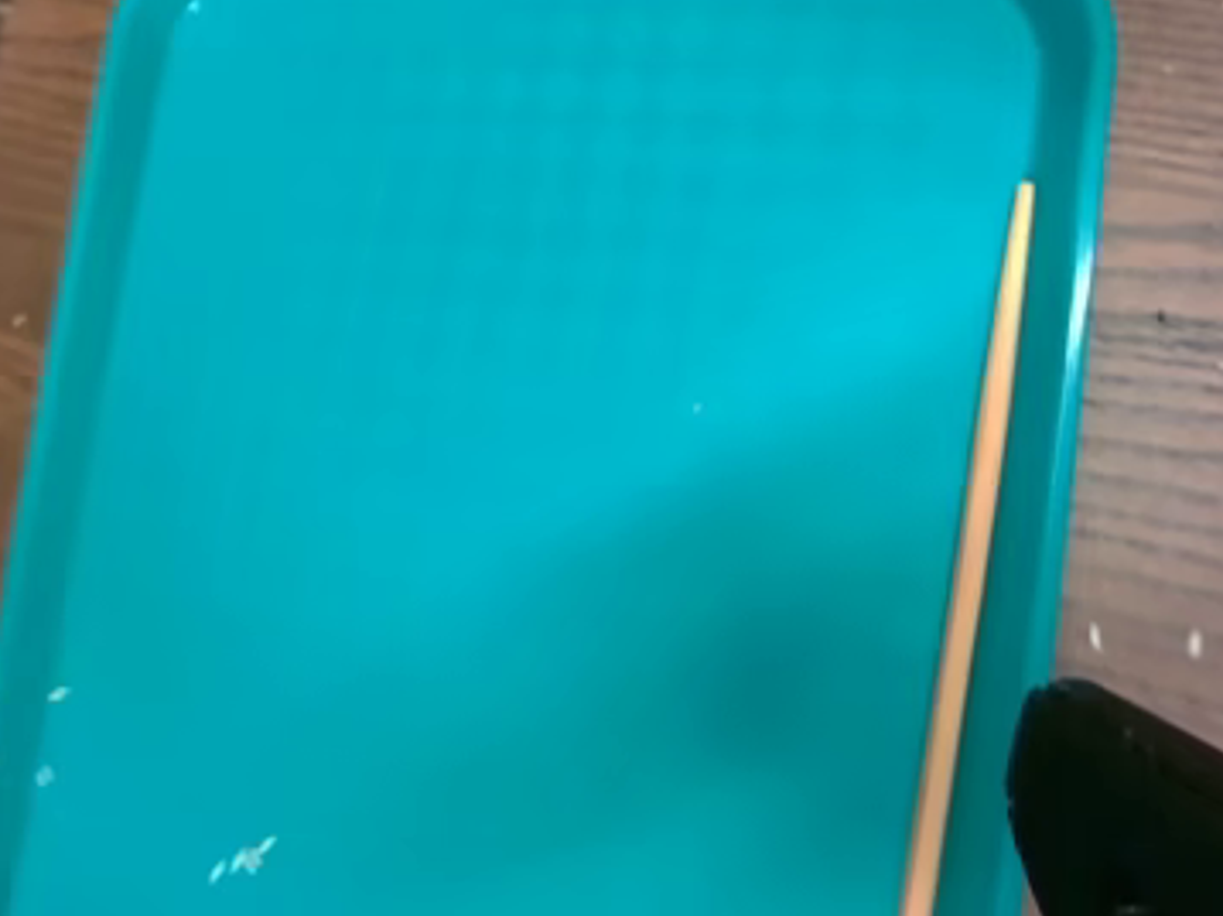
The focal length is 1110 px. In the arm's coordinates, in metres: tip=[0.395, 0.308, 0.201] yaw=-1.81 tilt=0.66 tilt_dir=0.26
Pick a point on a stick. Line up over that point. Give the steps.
Stick: at (992, 425)
Going straight down, the gripper lands at: (773, 572)
Offset right in the picture ≈ 0.054 m
Offset up in the picture ≈ 0.038 m
Picture right, in the arm's axes = (cos(yaw), sin(yaw)) = (cos(-1.81), sin(-1.81)) = (-0.237, -0.972)
Picture up, in the arm's axes = (-sin(yaw), cos(yaw)) = (0.972, -0.237)
Move = offset right × picture right + offset up × picture up = 0.054 × (-0.237, -0.972) + 0.038 × (0.972, -0.237) = (0.024, -0.061) m
Goal = tip + move = (0.395, 0.308) + (0.024, -0.061) = (0.419, 0.247) m
Length of the move = √(0.024² + (-0.061)²) = 0.066 m
Lined up before the move (within 0.02 m)? 0.066 ≥ 0.02, so no
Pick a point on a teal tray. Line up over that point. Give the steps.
Teal tray: at (558, 158)
Going straight down, the gripper lands at: (773, 572)
Offset right in the picture ≈ -0.058 m
Offset up in the picture ≈ 0.117 m
Picture right, in the arm's axes = (cos(yaw), sin(yaw)) = (cos(-1.81), sin(-1.81)) = (-0.237, -0.972)
Picture up, in the arm's axes = (-sin(yaw), cos(yaw)) = (0.972, -0.237)
Move = offset right × picture right + offset up × picture up = -0.058 × (-0.237, -0.972) + 0.117 × (0.972, -0.237) = (0.127, 0.029) m
Goal = tip + move = (0.395, 0.308) + (0.127, 0.029) = (0.522, 0.337) m
Length of the move = √(0.127² + 0.029²) = 0.130 m
Lined up before the move (within 0.02 m)? 0.130 ≥ 0.02, so no
